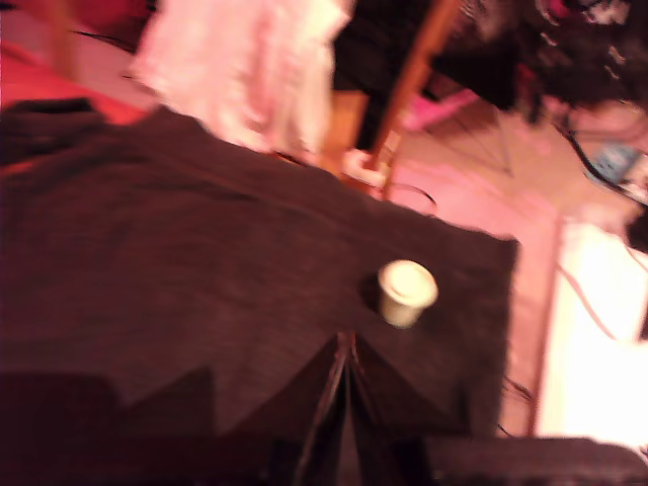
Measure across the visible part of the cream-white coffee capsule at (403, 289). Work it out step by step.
True span: about 4.5 cm
Edge pixels: (381, 312), (425, 268)
Span in the image = sqrt((425 - 381)^2 + (312 - 268)^2) = 62 px
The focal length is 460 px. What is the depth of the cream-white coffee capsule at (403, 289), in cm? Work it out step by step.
Distance from the camera = focal length * true span / span in the image = 460 * 4.5 / 62 = 33.4 cm
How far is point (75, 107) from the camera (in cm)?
47.3
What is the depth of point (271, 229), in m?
0.386
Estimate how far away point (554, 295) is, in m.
0.370
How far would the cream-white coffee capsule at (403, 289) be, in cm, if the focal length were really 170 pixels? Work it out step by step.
Distance from the camera = focal length * true span / span in the image = 170 * 4.5 / 62 = 12.3 cm
